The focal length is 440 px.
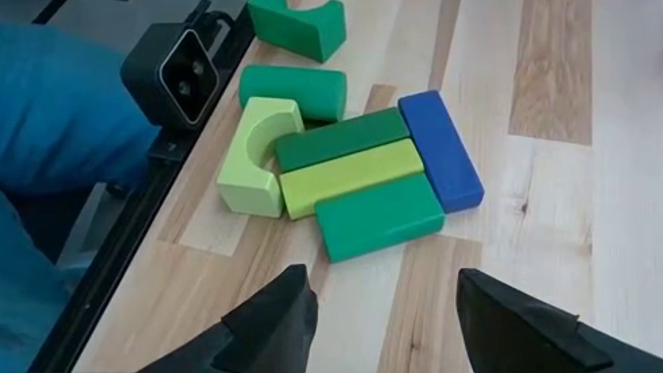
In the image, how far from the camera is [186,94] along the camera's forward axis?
259mm

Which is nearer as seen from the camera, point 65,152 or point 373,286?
point 373,286

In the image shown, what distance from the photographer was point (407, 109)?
25.4cm

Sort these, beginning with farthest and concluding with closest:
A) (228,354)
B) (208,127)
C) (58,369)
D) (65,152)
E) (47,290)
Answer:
(65,152) → (47,290) → (208,127) → (58,369) → (228,354)

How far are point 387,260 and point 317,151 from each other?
7.2 centimetres

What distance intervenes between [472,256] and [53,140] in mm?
649

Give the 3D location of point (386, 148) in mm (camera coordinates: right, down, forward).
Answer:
(30, -20, 240)

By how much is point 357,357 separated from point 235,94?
188 millimetres

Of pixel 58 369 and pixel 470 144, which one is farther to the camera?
pixel 470 144

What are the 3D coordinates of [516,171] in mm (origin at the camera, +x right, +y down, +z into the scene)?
(102, -8, 238)

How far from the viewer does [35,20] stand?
6.247 feet

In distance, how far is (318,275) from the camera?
0.219m

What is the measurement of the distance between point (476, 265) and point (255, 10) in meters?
0.221

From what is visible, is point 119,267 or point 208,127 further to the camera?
point 208,127

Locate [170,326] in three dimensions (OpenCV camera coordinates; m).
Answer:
(-0.079, 0.069, 0.213)

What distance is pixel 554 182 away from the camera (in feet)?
0.762

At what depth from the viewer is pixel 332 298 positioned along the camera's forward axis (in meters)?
0.211

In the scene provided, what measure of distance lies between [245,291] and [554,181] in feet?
0.569

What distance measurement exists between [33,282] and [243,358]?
0.601 metres

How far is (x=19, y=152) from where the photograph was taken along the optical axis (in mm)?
635

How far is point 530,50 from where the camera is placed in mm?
289

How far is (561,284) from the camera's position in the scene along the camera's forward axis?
201 millimetres

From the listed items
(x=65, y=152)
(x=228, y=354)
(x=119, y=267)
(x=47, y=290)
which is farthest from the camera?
(x=65, y=152)
